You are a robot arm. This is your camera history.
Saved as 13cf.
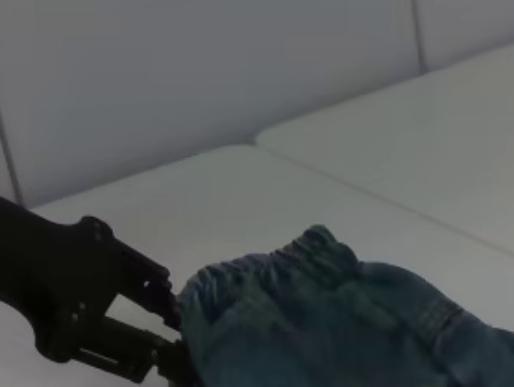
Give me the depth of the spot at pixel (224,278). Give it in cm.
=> Estimated at 58.9 cm.
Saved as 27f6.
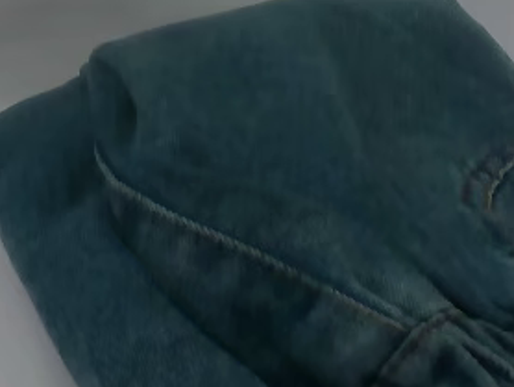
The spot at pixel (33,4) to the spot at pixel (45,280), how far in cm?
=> Best guess: 18.1 cm.
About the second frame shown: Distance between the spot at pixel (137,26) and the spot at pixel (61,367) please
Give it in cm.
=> roughly 18.5 cm
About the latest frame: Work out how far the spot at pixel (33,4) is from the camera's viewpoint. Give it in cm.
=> I'd say 48.8 cm.
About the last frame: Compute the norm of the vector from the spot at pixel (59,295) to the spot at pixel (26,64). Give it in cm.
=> approx 14.4 cm
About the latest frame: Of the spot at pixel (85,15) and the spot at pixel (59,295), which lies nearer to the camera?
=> The spot at pixel (59,295) is in front.
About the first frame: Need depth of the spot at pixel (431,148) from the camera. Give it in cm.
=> Roughly 84.9 cm from the viewpoint.
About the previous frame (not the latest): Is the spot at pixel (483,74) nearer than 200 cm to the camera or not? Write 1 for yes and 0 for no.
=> 1
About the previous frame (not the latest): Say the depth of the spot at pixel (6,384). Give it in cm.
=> The spot at pixel (6,384) sits about 63.1 cm away.
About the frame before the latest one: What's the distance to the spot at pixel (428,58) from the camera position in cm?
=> Roughly 100.6 cm from the viewpoint.
